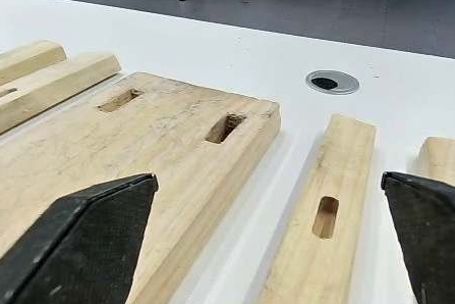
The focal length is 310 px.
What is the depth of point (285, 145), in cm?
25.1
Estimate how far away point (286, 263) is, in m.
0.14
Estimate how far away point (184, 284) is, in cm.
15.5
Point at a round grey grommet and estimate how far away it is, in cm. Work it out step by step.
Pixel: (326, 82)
Edge pixels: (306, 82), (358, 82)
Span in pixels = 358 - 306 = 52 px
Physical span ~ 5.9 cm
Distance = focal length * physical span / span in pixels = 310 * 5.9 / 52 = 35.2 cm
